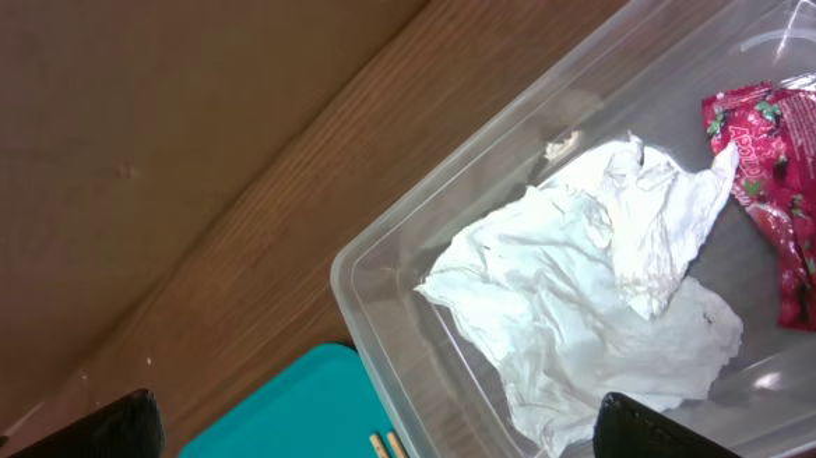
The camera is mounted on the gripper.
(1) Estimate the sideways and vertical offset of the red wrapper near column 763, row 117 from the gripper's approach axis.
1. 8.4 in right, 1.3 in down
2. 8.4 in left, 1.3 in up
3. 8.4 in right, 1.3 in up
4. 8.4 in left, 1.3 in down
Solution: 3
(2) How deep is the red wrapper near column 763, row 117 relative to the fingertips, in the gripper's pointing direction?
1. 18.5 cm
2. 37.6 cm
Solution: 1
